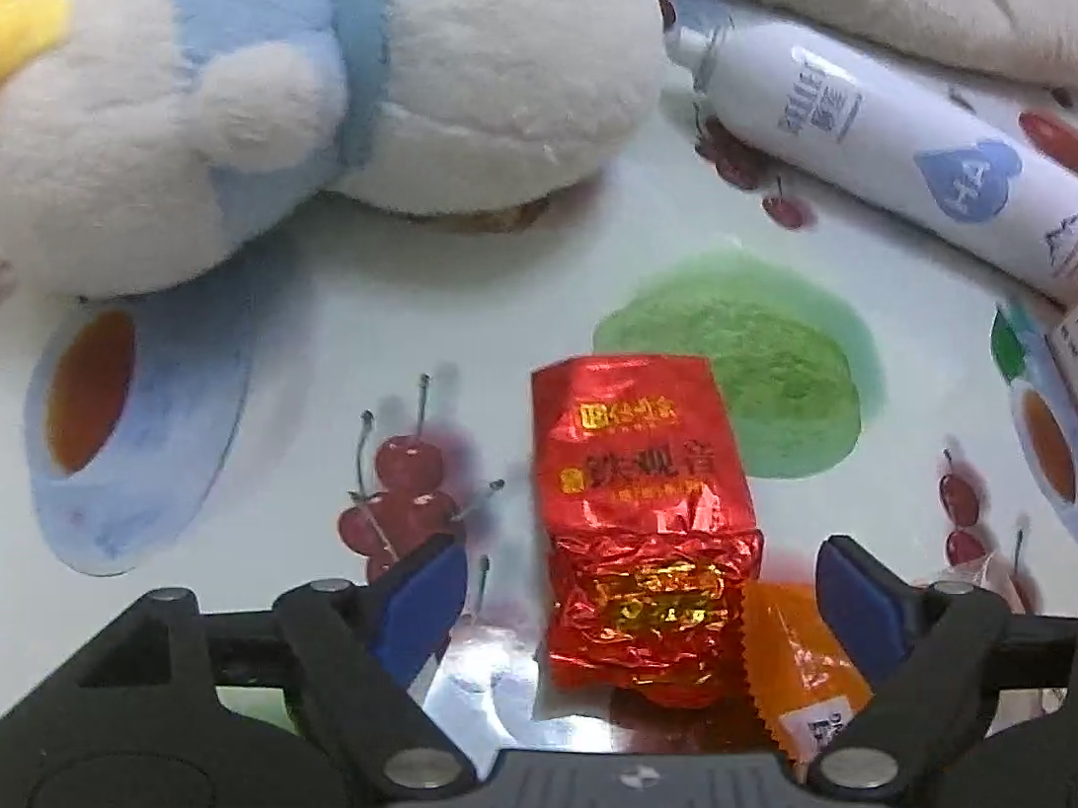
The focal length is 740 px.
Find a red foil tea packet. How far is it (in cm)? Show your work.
Position in the image: (647, 512)
Opposite edges: (550, 538), (754, 524)
Apparent size = √((754 − 550)² + (538 − 524)²) = 204 px
Real size ≈ 5.1 cm
Depth = focal length × real size ÷ apparent size = 740 × 5.1 ÷ 204 = 18.5 cm
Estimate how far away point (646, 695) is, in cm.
16.6
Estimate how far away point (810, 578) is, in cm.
20.4
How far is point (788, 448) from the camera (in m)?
0.23
